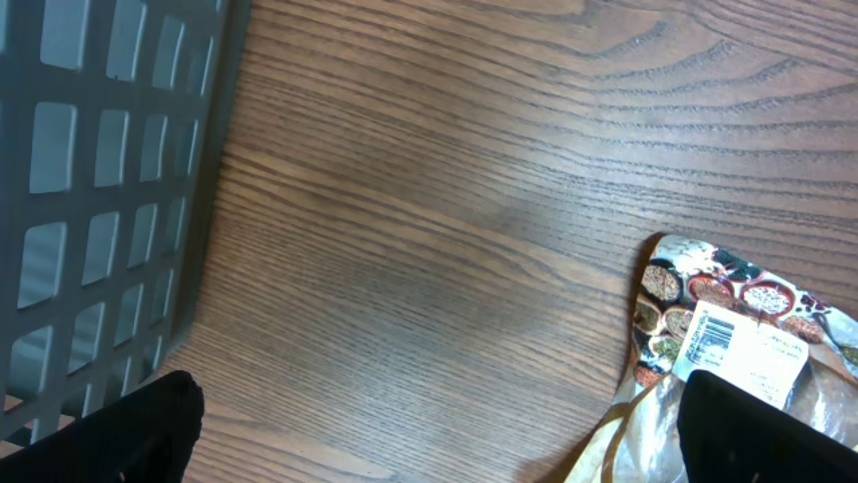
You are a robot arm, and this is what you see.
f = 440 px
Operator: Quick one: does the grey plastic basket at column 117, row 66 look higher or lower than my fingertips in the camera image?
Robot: higher
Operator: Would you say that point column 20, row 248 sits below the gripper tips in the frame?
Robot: no
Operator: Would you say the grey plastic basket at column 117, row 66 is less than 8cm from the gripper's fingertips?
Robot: no
